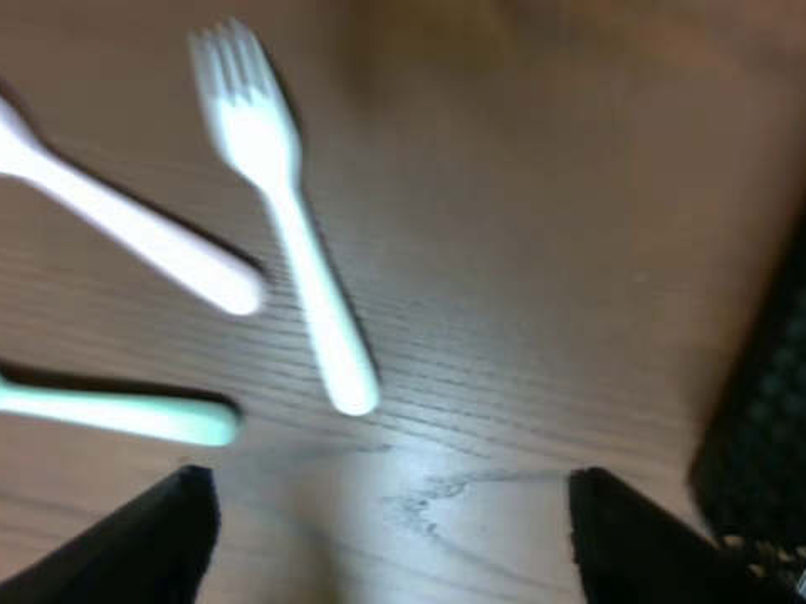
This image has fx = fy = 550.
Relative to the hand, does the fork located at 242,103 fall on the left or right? left
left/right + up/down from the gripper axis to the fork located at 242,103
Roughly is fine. 2 inches to the left; 2 inches up
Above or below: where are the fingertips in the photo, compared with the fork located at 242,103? below
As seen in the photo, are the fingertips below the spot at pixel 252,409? yes
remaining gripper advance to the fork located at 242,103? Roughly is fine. roughly 6 inches
